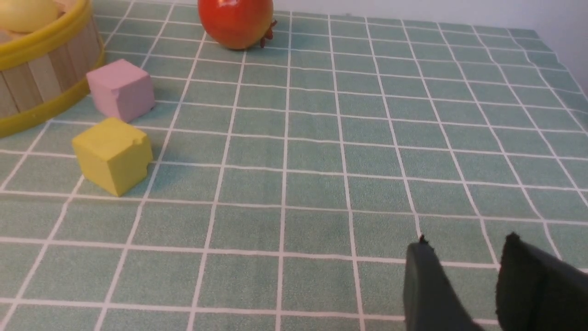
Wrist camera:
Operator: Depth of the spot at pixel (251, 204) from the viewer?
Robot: Depth: 11.6 inches.
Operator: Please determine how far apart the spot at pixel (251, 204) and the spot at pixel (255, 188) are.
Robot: Around 0.6 inches.
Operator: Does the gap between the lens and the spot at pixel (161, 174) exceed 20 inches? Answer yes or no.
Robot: No.
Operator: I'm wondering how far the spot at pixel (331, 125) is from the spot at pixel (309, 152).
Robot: Close to 1.7 inches.
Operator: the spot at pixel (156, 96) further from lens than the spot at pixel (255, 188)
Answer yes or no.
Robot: Yes.
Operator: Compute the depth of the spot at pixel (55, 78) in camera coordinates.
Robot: I'd say 13.1 inches.
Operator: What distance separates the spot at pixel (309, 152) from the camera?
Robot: It's about 13.4 inches away.
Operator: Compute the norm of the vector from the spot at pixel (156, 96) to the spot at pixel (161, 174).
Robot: About 4.0 inches, straight-line.
